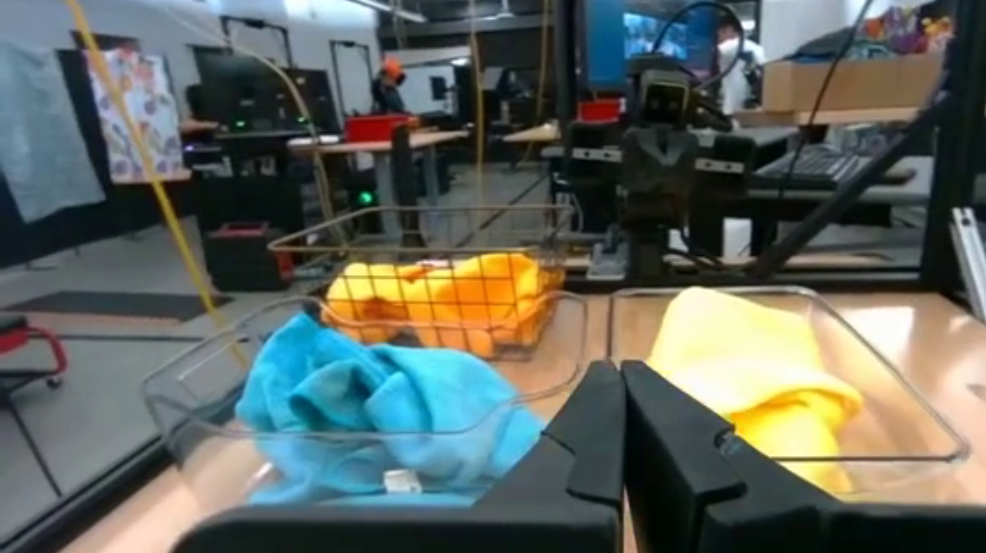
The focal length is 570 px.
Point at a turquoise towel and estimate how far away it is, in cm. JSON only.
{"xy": [334, 390], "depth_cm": 35.6}
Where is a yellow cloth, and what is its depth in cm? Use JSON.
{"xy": [735, 353], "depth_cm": 38.3}
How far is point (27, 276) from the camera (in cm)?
428.9
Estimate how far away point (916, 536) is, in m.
0.034
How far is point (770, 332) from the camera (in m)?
0.400
